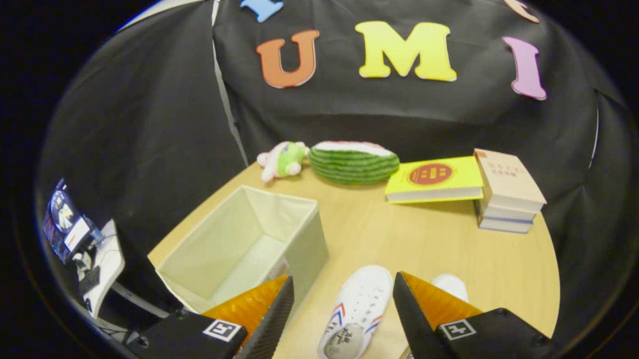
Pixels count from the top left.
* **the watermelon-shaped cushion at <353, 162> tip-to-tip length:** 28.4 cm
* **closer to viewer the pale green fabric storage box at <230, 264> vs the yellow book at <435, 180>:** The pale green fabric storage box
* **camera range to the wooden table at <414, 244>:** 45.0 cm
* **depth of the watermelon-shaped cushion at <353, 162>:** 58.5 cm
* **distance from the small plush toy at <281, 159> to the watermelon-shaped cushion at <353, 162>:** 26.3 cm
